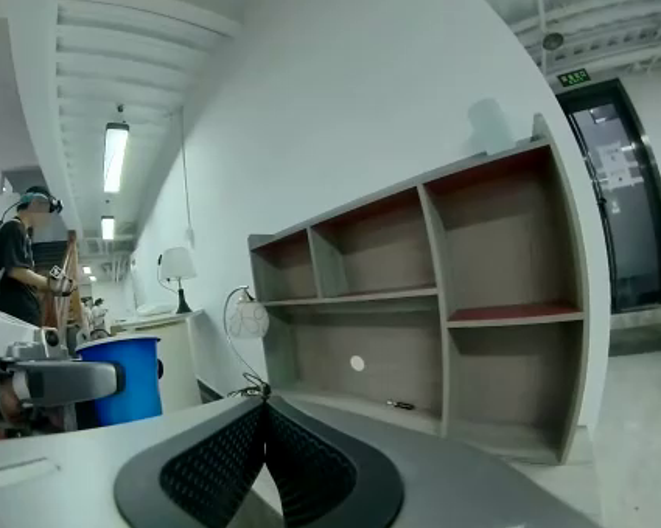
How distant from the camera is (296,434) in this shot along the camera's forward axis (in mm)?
72

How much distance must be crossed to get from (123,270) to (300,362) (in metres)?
4.298

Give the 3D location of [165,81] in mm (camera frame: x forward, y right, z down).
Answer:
(1364, -1225, -1555)

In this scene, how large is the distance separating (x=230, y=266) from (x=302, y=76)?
971mm

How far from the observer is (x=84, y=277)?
2620 mm

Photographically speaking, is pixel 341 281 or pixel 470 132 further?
pixel 341 281

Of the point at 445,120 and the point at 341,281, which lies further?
the point at 341,281

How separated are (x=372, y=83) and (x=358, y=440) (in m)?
0.845

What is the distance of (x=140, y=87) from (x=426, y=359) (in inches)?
99.68

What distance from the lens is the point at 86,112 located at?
116.7 cm

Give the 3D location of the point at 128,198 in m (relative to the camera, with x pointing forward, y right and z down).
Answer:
(2.685, -2.975, -1.103)

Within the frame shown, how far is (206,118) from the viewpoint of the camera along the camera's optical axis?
1.343 meters

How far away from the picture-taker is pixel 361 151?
0.696m

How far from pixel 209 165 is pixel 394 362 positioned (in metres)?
1.493

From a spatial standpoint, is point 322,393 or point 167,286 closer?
point 322,393

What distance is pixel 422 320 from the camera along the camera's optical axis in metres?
0.597

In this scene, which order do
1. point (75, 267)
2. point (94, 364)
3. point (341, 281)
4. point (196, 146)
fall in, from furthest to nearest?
1. point (75, 267)
2. point (196, 146)
3. point (341, 281)
4. point (94, 364)

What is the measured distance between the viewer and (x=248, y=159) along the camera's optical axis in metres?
1.063

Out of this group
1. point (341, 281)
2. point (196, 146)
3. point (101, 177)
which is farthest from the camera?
point (101, 177)

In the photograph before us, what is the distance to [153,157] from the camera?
2.164 metres

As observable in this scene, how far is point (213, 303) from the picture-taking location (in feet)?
4.536

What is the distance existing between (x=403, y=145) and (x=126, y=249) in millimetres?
4703

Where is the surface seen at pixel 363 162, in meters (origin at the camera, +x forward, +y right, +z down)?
(0.695, 0.104, -0.302)
